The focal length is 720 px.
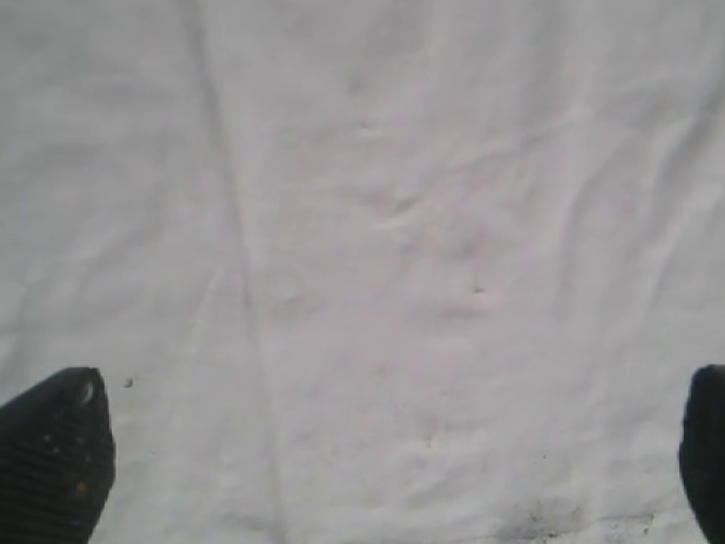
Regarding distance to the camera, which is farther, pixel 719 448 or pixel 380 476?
pixel 380 476

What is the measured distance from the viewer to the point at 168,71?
0.769ft

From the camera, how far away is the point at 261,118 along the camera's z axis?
24.2cm

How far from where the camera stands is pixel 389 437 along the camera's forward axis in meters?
0.278

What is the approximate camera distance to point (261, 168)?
0.246m

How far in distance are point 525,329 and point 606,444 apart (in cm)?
6.2

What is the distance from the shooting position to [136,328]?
0.256 metres

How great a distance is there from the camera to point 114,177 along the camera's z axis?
24.2 centimetres

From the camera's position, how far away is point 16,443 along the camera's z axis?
96 millimetres

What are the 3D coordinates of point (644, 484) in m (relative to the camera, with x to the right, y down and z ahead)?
(0.115, 0.086, 0.300)

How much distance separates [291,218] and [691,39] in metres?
0.155

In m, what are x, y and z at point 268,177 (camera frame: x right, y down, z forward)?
(-0.032, -0.032, 0.248)

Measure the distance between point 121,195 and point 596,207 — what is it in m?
0.168

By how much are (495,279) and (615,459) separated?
93mm

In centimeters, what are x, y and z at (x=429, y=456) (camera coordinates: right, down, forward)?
(2.6, 7.0, 28.3)

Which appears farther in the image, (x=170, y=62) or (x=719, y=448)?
(x=170, y=62)

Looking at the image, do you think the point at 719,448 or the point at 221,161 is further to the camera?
the point at 221,161

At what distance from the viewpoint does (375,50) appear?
238 mm

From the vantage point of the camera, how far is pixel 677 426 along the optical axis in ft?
0.969

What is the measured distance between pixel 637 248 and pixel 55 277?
20.7cm
